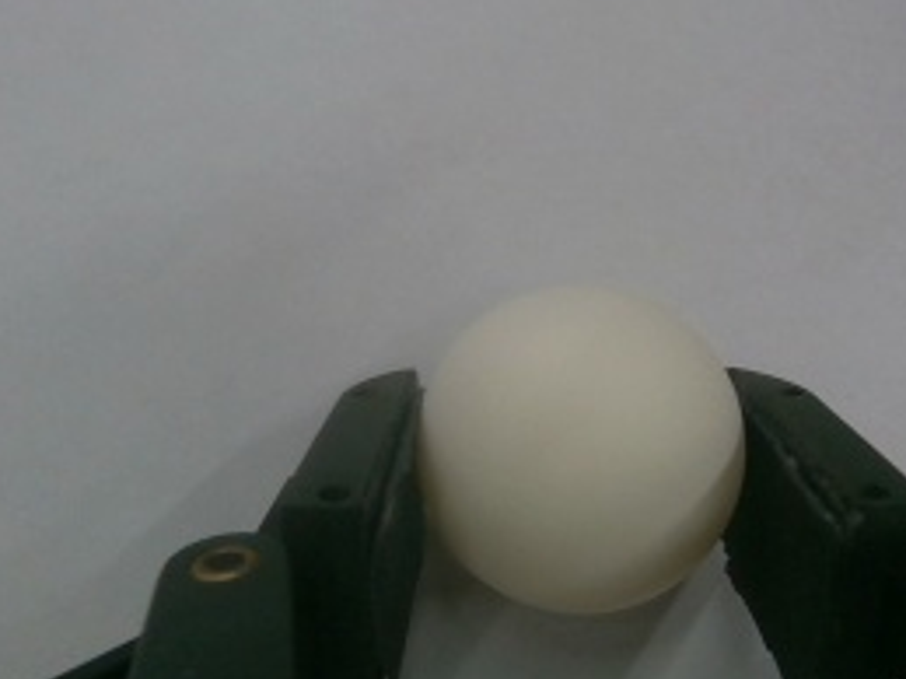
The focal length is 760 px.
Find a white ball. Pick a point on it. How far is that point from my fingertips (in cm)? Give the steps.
Where the fingertips would meet: at (566, 428), depth: about 11.2 cm
White ball: at (582, 421), depth: about 7.8 cm
Forward = object depth - fingertip depth = 7.8 - 11.2 = -3.4 cm
Right of the fingertips: about -0.2 cm
Down from the fingertips: about -0.3 cm
Total distance = sqrt(forward^2 + right^2 + down^2) = sqrt((-3.4)^2 + (-0.2)^2 + (-0.3)^2) = 3.4 cm
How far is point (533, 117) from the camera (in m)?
0.16
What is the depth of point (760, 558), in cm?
8.3
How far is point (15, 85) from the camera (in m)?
0.14
